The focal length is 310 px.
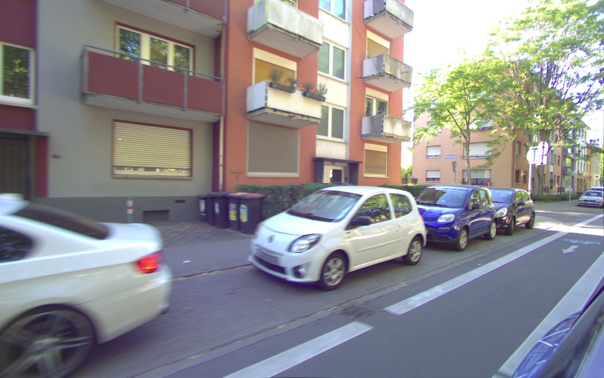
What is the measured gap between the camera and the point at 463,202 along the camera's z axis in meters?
7.75

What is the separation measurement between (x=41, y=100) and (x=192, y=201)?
4.69m

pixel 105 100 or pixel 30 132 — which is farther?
pixel 105 100

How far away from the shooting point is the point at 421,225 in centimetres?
620

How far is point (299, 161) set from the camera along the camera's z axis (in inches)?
505

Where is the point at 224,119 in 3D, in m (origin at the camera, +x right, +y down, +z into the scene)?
(-2.51, -2.17, 10.66)

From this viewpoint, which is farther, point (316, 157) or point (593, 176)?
point (593, 176)

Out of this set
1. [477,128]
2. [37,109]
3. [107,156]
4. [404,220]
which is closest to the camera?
[404,220]

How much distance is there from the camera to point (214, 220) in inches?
385

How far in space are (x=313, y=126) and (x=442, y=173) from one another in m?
28.8

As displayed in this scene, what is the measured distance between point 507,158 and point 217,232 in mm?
33397

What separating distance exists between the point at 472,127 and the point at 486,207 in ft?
88.1

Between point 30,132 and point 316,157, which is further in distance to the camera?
point 316,157

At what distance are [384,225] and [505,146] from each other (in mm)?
33363

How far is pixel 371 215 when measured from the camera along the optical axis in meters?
5.82

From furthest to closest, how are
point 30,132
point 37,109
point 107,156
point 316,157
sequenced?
point 316,157 > point 107,156 > point 37,109 > point 30,132

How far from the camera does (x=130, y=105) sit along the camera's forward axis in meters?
8.76

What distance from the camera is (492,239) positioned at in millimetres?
8774

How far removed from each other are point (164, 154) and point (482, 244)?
31.2 feet

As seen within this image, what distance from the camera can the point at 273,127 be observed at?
12009mm

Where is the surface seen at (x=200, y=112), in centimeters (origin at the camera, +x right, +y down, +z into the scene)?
(-305, -219, 976)

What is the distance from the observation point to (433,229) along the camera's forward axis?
7349mm

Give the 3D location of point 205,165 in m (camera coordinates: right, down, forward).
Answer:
(-3.18, -0.66, 10.71)
